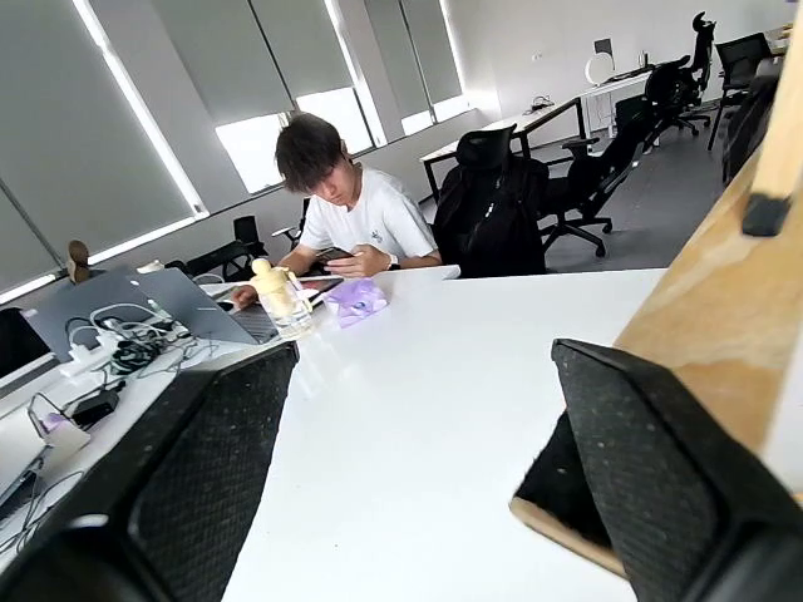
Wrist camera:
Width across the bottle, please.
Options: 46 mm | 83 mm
83 mm
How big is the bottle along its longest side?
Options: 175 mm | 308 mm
175 mm
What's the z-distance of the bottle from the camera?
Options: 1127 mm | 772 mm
772 mm
